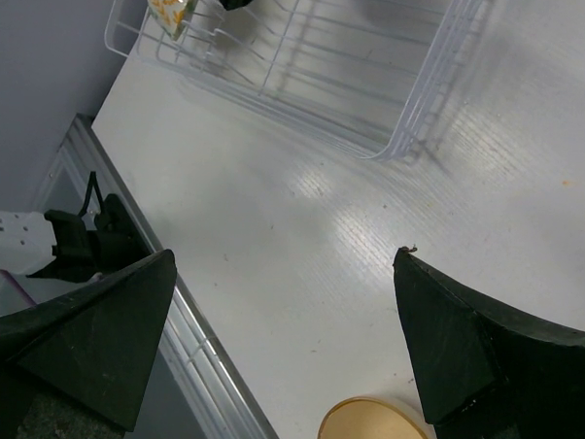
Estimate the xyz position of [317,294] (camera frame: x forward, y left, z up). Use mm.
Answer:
(426, -28, -83)

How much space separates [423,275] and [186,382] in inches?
19.76

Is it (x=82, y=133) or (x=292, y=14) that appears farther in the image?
(x=82, y=133)

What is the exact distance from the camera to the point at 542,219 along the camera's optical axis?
313 mm

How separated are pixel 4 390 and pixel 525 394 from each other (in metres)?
0.09

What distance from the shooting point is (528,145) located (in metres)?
0.32

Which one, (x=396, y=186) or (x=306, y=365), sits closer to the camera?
(x=396, y=186)

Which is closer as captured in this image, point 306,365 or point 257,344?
point 306,365

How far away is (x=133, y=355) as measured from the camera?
0.375ft

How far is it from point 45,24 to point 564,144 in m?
0.69

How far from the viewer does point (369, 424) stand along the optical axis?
0.37m

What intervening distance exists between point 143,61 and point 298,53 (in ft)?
0.96

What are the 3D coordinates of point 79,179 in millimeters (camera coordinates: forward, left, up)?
(691, 386, 73)

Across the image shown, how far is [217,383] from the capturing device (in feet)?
1.64

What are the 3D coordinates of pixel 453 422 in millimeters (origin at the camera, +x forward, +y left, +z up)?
(93, -39, -50)

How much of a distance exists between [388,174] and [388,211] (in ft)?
0.12

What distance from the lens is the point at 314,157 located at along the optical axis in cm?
43.3

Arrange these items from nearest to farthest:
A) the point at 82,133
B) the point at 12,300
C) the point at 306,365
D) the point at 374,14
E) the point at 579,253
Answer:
the point at 579,253, the point at 374,14, the point at 306,365, the point at 82,133, the point at 12,300

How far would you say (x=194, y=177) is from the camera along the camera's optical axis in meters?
0.54

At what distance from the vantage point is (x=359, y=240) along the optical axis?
0.40 m

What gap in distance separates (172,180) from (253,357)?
276 millimetres

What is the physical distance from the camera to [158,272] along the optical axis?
0.437 ft

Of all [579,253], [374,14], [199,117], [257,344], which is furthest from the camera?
[199,117]
